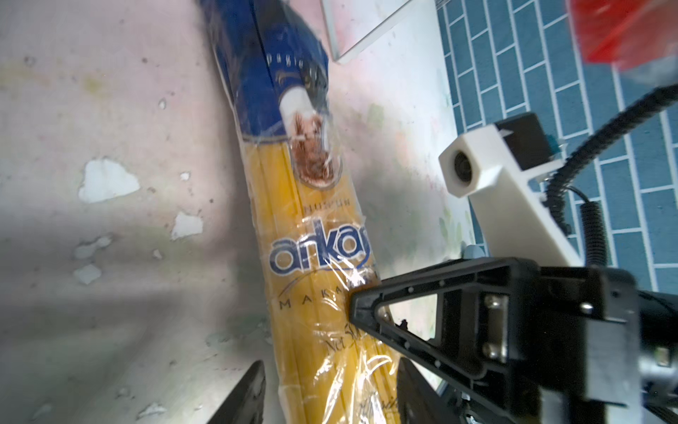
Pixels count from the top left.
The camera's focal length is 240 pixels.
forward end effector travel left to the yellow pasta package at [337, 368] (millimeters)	9
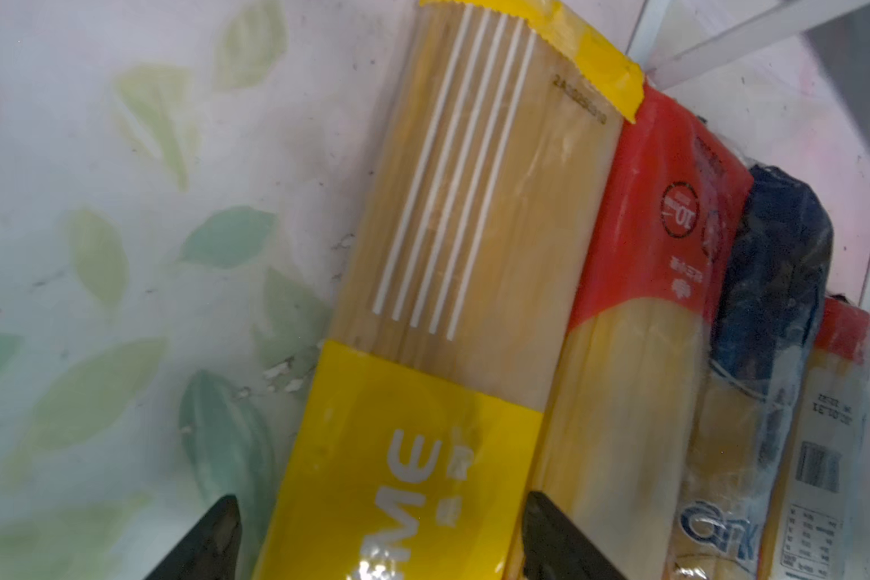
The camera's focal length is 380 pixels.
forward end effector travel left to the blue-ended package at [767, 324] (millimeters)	60
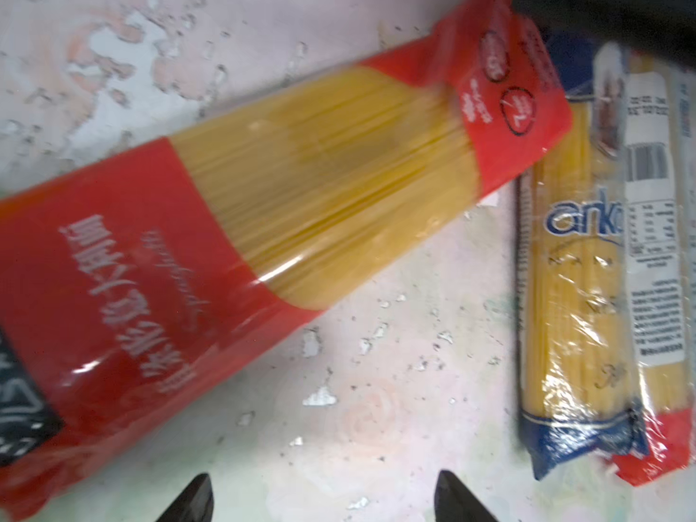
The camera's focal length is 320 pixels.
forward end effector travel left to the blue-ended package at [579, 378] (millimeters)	70
